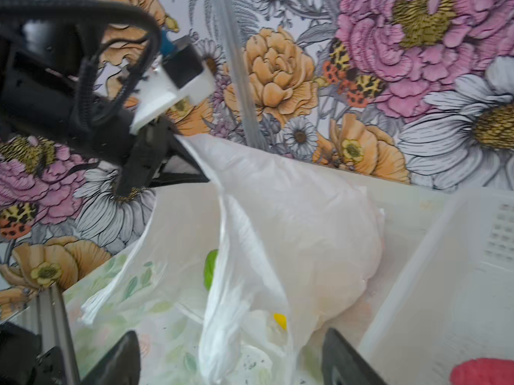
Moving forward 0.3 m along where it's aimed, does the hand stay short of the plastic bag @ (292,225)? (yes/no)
No
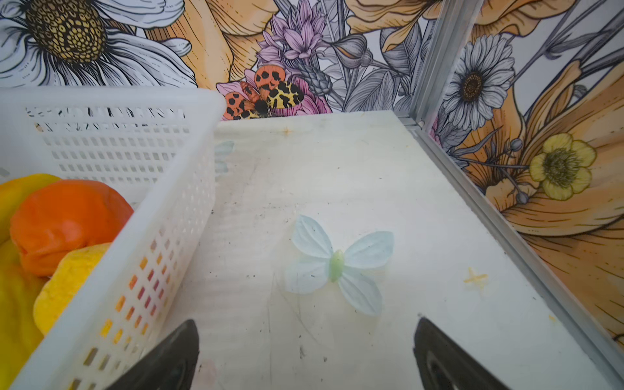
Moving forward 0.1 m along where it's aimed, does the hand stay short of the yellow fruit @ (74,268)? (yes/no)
No
